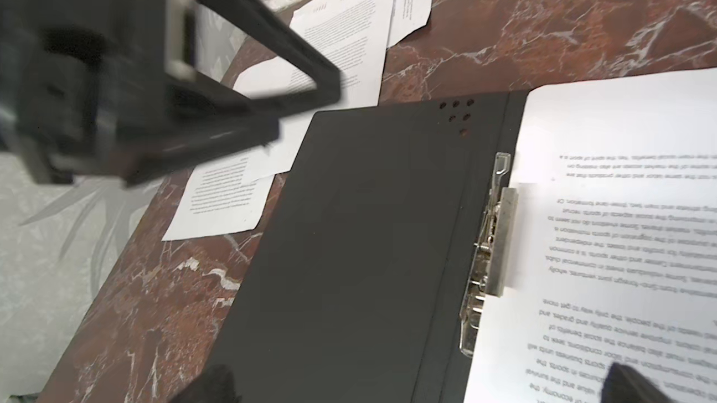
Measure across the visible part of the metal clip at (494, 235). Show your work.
True span ≈ 13.7 cm
Edges: (470, 356), (511, 155)
Apparent span = √((511 − 470)² + (356 − 155)²) = 205 px
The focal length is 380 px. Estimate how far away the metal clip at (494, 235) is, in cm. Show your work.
Distance from the camera = focal length × true span ÷ apparent span = 380 × 13.7 ÷ 205 = 25.4 cm
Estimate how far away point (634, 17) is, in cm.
29.8
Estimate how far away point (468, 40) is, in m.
0.391
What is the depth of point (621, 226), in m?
0.230
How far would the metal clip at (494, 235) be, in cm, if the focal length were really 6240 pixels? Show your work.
Distance from the camera = focal length × true span ÷ apparent span = 6240 × 13.7 ÷ 205 = 417.0 cm
